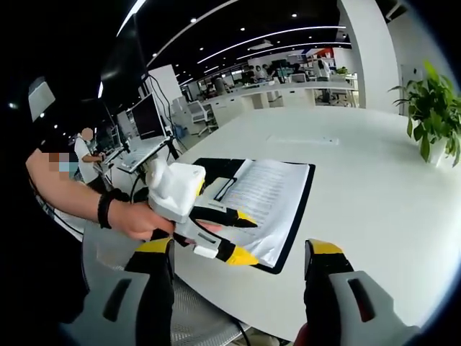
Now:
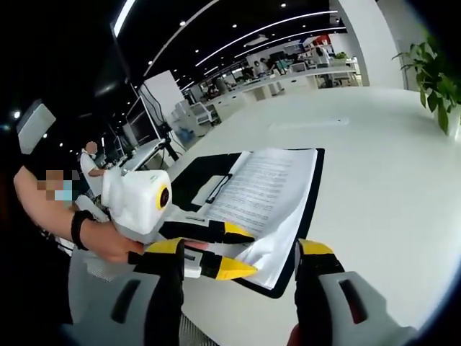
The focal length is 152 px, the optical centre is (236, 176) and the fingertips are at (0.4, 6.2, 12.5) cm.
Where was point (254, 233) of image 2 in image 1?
[258, 225]
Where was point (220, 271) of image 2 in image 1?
[231, 256]
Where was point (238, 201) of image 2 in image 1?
[244, 200]
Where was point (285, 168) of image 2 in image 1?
[282, 177]
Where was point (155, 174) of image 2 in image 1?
[198, 170]
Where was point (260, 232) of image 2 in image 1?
[262, 224]
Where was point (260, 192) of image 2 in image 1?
[262, 195]
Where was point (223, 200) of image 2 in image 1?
[231, 198]
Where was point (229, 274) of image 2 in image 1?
[238, 259]
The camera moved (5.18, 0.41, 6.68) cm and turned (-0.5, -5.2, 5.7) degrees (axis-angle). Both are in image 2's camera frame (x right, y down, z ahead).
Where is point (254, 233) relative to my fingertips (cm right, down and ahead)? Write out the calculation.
Match in image 1: (258, 225)
Lens distortion: small
Corrected for the turn = (258, 225) rotated by (0.5, 5.2, -5.7) degrees = (277, 221)
Shift in x = 277 - 254 = 23 px
Pixels from centre = 277 - 236 = 41 px
Depth = (focal length * move right - pixels from centre * move ahead) / shift = (152 * 5.18 - 41 * 6.68) / 23 = (787.36 - 273.88) / 23 = 513.48 / 23 = 22.3 cm
Right of the camera: about 2.8 cm
Down from the camera: about 8.9 cm
From the fingertips = (right, down, depth) - fingertips = (2.8, 8.9, 22.3) - (0.4, 6.2, 12.5) = (2.4, 2.7, 9.8) cm
Between the fingers? no
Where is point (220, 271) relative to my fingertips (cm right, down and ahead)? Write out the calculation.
Match in image 1: (231, 256)
Lens distortion: too large to triangulate
Depth by eye: about 13.8 cm
Right of the camera: about -1.8 cm
Down from the camera: about 10.1 cm
From the fingertips = (right, down, depth) - fingertips = (-1.8, 10.1, 13.8) - (0.4, 6.2, 12.5) = (-2.2, 3.9, 1.3) cm
Between the fingers? no
